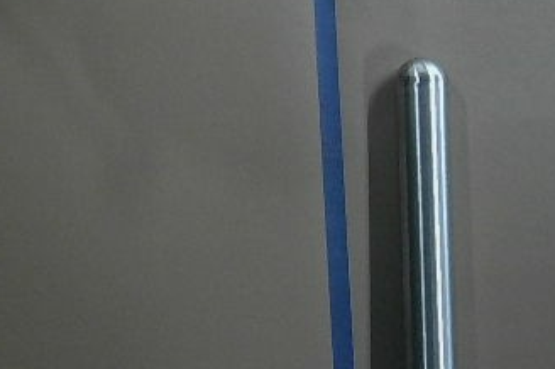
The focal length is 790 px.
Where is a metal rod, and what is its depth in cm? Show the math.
Position in the image: (423, 151)
Endpoints: (404, 253), (448, 252)
Size in pixels = √((448 − 404)² + (253 − 252)²) = 44 px
Actual size ≈ 2.0 cm
Distance from the camera = focal length × actual size / size in pixels = 790 × 2.0 / 44 = 35.9 cm
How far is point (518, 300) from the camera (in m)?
0.375
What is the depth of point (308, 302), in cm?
36.6
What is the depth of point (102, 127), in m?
0.357
